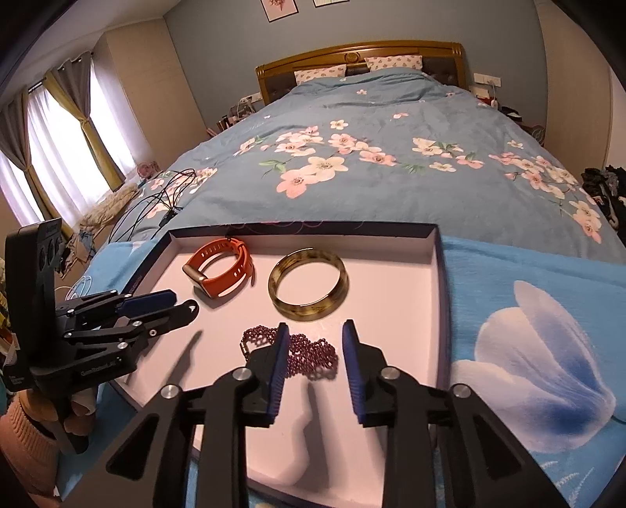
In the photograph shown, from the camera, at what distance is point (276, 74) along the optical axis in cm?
159.6

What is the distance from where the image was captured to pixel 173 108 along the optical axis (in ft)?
5.936

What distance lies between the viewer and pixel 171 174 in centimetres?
92.5

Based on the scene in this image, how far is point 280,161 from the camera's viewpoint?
487 mm

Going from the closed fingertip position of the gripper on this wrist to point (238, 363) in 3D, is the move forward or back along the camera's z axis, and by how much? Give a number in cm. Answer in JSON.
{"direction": "forward", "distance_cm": 2.7}

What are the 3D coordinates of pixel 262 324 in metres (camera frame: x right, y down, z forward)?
(-0.039, 0.040, 0.175)

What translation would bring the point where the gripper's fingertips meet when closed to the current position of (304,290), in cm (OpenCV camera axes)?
(-0.9, -2.1, 5.8)

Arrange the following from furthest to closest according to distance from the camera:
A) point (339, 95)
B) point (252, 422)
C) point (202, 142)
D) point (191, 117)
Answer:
point (202, 142)
point (191, 117)
point (339, 95)
point (252, 422)

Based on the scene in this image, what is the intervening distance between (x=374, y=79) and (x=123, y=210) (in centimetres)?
230.4

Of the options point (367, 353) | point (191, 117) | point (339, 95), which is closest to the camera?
point (367, 353)

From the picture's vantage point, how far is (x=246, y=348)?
0.533 feet

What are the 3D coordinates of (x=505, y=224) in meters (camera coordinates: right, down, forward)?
(0.294, -0.071, 0.278)

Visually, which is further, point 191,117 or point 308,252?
point 191,117

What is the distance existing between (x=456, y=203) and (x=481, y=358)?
11.69 inches

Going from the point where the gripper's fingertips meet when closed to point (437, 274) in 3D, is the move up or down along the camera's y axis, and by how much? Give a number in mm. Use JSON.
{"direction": "up", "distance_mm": 34}

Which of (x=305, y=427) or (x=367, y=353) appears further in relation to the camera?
(x=305, y=427)

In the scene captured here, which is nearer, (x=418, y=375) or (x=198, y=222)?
(x=418, y=375)

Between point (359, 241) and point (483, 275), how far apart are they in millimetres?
104

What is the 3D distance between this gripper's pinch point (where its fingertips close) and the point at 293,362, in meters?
0.033

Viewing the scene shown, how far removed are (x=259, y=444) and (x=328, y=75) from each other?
81.30 inches

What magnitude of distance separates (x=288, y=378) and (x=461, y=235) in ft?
0.947

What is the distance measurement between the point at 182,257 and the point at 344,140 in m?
0.542

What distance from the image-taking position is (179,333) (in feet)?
0.615

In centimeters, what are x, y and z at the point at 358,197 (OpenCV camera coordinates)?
(7.2, -11.8, 37.2)

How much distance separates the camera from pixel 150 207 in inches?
28.29

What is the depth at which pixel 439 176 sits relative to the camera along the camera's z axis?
1.296 ft

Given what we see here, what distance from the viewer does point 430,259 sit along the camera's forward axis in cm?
17.2
